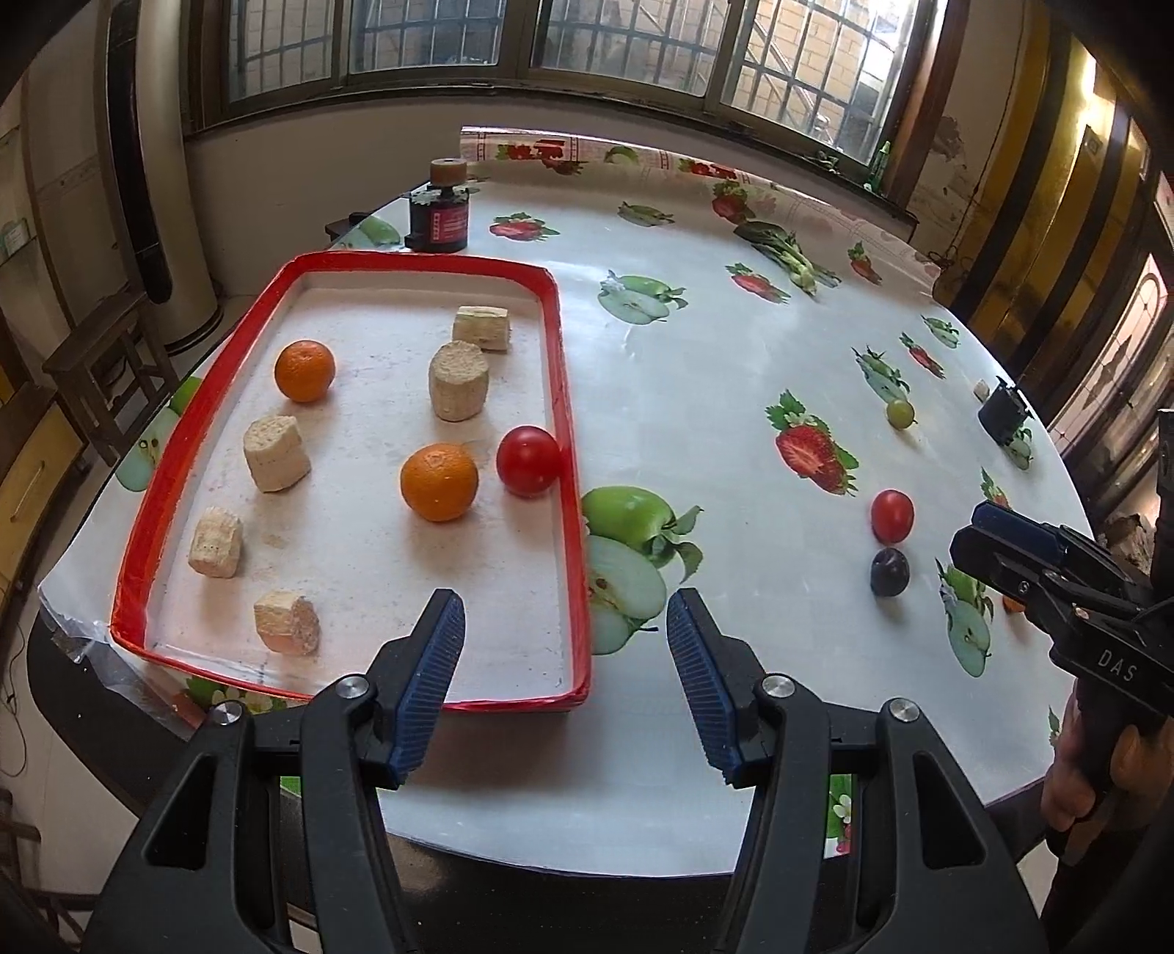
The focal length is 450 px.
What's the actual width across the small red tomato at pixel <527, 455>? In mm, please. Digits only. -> 30
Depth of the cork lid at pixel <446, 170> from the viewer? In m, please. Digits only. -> 0.321
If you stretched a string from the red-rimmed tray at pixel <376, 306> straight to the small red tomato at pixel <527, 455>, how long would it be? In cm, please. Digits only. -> 19.2
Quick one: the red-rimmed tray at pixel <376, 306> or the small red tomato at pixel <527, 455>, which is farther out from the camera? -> red-rimmed tray
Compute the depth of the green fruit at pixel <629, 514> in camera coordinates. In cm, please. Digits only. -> 22.6
